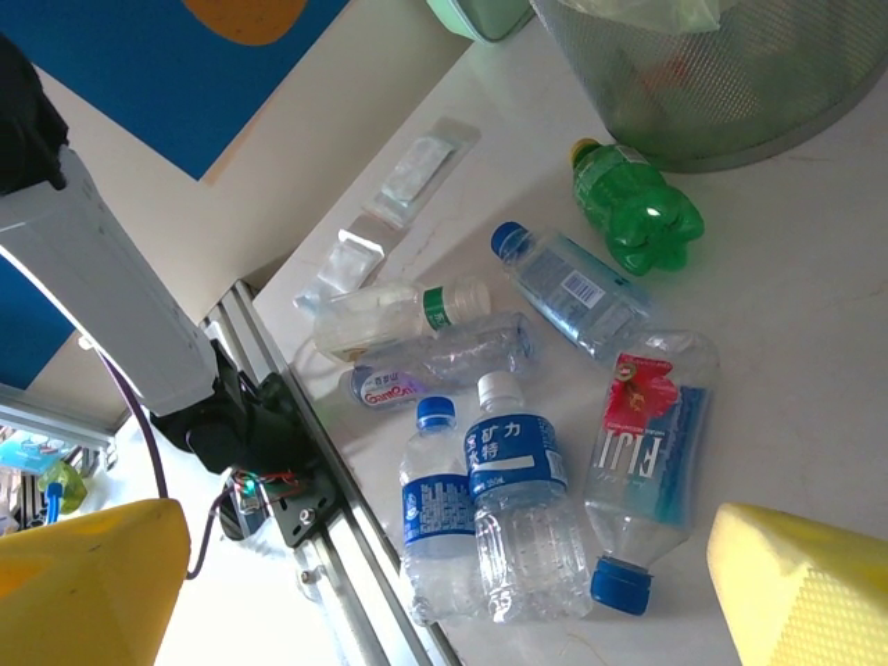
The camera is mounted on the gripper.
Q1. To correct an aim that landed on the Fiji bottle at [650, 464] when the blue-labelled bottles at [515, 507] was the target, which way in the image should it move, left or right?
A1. Left.

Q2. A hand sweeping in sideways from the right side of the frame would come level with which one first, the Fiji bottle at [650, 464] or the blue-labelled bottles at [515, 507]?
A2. The Fiji bottle.

